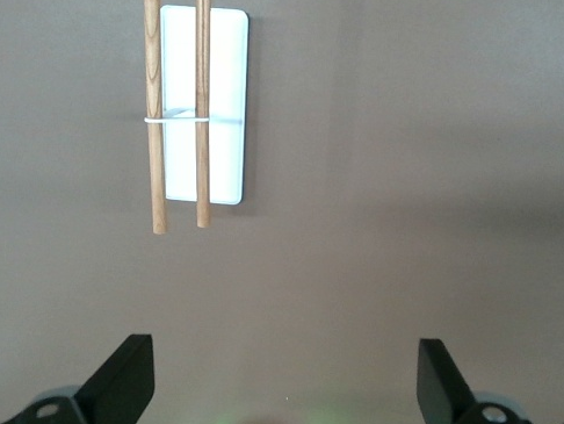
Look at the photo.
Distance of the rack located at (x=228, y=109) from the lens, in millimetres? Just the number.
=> 557
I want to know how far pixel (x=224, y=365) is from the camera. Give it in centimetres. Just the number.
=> 67.5
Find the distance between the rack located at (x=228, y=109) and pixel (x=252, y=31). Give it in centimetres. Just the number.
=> 9.7
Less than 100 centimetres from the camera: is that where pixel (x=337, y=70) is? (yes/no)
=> yes
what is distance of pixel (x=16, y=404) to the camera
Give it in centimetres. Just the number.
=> 73.7
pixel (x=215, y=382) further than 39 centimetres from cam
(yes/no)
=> yes
